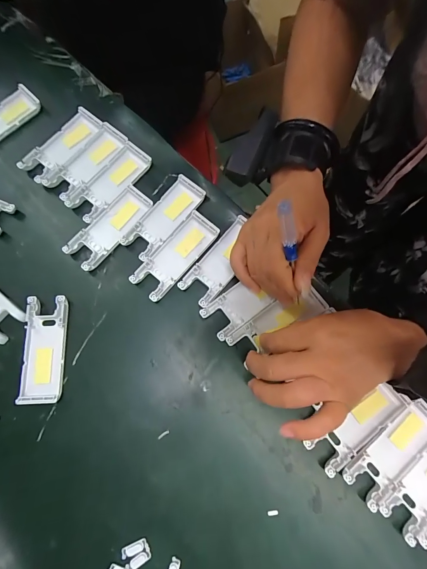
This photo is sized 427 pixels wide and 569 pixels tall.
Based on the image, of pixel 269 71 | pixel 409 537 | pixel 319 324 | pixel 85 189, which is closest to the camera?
pixel 319 324

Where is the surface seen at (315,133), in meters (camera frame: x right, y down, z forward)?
(0.097, -0.144, 0.287)

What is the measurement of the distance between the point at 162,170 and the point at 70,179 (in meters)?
0.108

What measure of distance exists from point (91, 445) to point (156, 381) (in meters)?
0.085

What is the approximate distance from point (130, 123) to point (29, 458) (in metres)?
0.375

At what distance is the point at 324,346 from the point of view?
0.225 m

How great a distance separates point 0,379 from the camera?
0.984 ft

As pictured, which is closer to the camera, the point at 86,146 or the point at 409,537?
the point at 409,537

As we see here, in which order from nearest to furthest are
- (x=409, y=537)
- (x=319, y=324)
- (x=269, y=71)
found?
1. (x=319, y=324)
2. (x=409, y=537)
3. (x=269, y=71)

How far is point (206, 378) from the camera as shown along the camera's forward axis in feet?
0.991

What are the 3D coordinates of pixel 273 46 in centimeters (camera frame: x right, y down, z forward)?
(25.4, -100.9, 128.9)

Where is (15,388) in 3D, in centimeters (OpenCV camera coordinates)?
(-20.2, 10.6, 29.9)

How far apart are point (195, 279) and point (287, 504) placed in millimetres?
234

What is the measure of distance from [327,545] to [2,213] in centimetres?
47.6

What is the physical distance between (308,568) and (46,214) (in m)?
0.443

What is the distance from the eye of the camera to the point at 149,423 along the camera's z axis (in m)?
0.290

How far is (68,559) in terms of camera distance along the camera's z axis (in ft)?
0.833

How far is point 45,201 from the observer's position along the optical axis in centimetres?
34.8

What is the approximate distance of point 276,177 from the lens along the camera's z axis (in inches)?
11.90

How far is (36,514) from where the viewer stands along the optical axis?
0.861ft

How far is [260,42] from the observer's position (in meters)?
1.255

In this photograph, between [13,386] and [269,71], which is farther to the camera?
[269,71]

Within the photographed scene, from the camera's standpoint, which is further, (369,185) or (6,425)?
(369,185)
